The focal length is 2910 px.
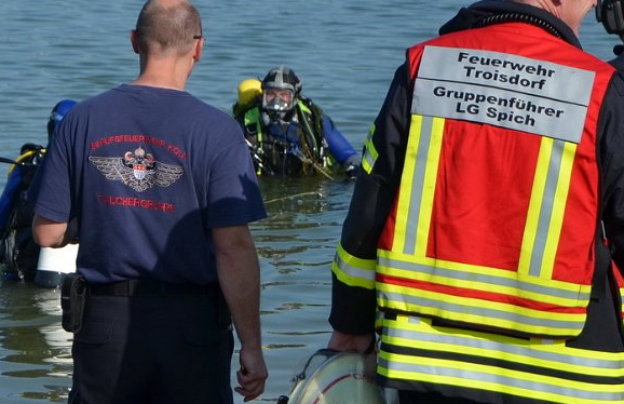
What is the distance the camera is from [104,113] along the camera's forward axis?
7.74 m

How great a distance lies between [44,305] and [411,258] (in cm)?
910

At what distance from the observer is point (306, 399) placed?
7.02 m

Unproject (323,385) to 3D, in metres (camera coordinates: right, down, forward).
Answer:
(0.03, 0.44, 7.05)

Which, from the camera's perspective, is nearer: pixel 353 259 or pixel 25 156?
pixel 353 259

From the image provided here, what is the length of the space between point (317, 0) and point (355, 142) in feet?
57.5

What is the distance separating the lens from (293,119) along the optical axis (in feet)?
74.7

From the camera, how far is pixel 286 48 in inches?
1406

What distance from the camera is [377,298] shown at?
6.89 metres

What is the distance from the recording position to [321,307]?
16.0 m

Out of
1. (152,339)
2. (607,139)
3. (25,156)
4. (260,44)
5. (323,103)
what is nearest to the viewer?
(607,139)

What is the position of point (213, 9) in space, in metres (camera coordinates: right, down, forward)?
(-1.44, -2.82, 42.52)

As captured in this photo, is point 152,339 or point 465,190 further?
point 152,339

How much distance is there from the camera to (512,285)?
6.56m

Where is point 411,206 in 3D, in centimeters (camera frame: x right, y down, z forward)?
(23, 1, 664)

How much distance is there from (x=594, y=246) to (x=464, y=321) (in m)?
0.34

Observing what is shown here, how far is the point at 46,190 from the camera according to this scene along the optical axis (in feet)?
25.8

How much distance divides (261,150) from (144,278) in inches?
597

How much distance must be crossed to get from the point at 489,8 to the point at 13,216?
9.23 m

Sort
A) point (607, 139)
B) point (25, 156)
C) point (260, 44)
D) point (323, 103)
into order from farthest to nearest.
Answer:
point (260, 44)
point (323, 103)
point (25, 156)
point (607, 139)

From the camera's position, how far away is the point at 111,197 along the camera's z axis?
7.76 meters

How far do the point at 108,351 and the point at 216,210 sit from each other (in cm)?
49
